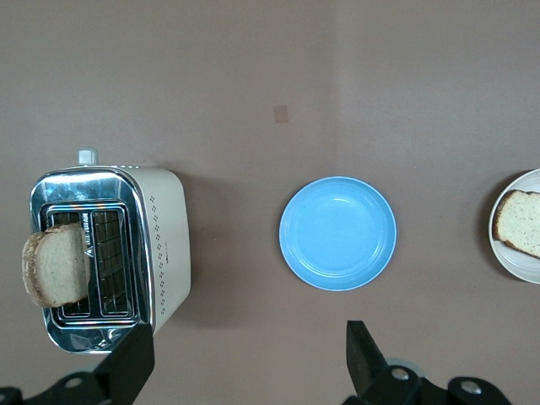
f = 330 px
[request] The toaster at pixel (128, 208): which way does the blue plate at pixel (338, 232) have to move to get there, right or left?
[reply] Left.
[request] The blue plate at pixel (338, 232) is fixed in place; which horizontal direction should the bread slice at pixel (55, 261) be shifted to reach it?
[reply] Right.
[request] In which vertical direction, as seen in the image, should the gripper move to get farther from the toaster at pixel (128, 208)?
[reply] Down.
